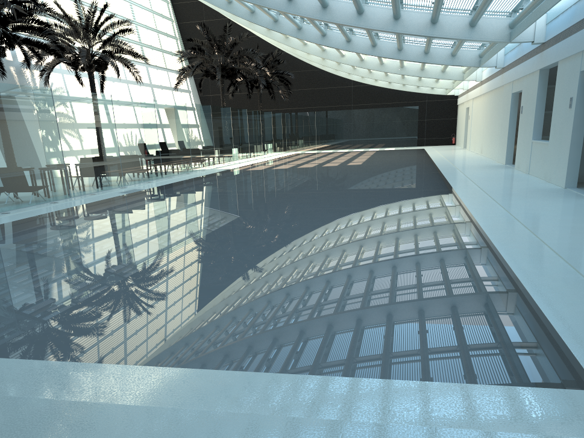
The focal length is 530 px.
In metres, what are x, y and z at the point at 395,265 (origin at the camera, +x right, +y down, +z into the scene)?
(1.13, 0.51, 5.78)

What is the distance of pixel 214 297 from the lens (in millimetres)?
4863

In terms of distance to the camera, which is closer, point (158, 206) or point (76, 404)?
point (76, 404)

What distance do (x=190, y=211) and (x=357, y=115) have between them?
2935 centimetres

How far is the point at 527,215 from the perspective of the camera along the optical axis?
8.32 metres

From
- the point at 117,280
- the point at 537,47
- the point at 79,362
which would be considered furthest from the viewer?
the point at 537,47

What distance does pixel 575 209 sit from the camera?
28.5 ft

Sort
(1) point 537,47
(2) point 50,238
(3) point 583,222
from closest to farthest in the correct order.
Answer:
(3) point 583,222, (2) point 50,238, (1) point 537,47

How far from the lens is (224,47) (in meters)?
29.6

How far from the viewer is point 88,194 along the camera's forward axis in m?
14.9

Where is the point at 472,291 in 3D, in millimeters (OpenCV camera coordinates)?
(1633, 648, 4727)

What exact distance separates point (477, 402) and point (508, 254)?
3.69 meters

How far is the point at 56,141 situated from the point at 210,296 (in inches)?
414

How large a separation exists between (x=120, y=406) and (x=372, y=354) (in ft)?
5.36

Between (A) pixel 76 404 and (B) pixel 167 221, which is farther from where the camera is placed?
(B) pixel 167 221

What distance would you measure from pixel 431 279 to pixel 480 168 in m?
13.6

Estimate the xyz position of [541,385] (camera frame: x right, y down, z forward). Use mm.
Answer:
(1425, 940, 2890)

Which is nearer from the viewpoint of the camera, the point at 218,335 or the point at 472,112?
the point at 218,335

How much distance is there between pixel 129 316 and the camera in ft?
14.5

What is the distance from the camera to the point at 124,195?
14569mm

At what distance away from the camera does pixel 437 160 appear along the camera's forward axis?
23249 millimetres

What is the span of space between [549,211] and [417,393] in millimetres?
6860

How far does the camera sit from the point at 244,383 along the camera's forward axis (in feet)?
9.97
